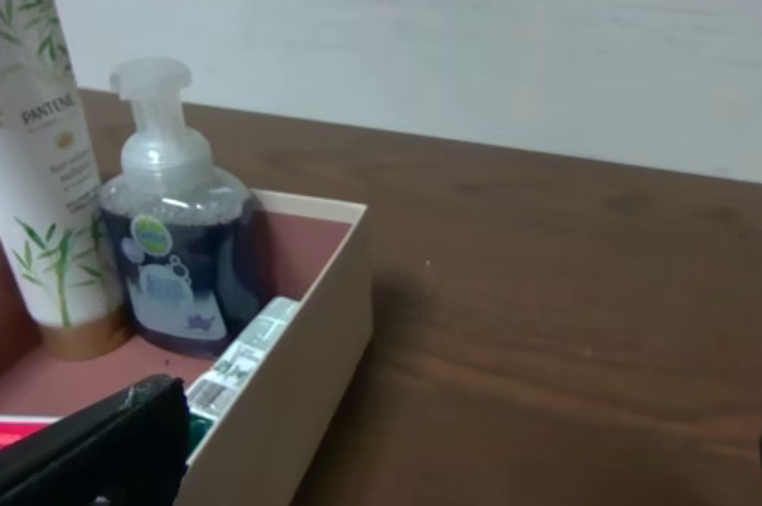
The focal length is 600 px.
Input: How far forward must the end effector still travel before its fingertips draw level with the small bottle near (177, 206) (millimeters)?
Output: Around 193 millimeters
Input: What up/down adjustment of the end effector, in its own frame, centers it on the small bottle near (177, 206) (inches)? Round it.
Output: Down 2 inches
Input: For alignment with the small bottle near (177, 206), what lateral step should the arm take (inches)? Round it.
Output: Left 6 inches
